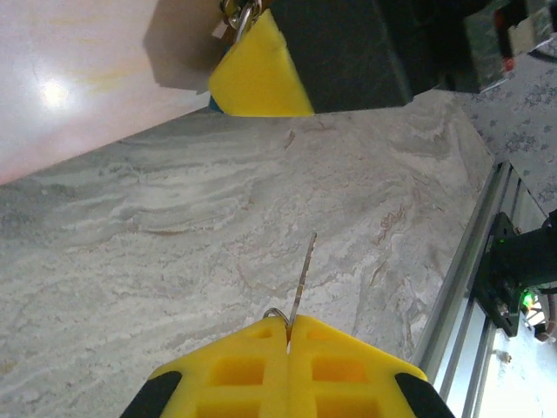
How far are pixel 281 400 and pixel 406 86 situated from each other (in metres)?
0.104

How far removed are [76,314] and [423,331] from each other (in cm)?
25.9

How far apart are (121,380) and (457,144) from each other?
53.4cm

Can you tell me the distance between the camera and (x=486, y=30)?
0.309ft

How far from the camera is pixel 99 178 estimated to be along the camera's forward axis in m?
0.176

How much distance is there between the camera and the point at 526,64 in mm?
582

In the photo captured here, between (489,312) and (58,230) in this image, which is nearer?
(58,230)

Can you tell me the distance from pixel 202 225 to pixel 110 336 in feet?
0.248

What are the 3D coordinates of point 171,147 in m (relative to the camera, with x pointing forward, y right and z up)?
(0.210, -0.069, 0.038)

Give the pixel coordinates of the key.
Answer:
[301, 272]

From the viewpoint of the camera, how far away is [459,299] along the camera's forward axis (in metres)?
0.345

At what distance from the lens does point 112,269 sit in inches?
6.41

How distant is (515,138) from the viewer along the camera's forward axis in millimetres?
637

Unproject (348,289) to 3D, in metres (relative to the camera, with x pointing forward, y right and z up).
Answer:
(0.254, 0.049, -0.059)

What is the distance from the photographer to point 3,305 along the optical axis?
0.134 metres

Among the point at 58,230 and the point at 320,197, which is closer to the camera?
the point at 58,230

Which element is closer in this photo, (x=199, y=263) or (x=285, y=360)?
(x=285, y=360)

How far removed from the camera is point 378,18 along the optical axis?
0.341ft
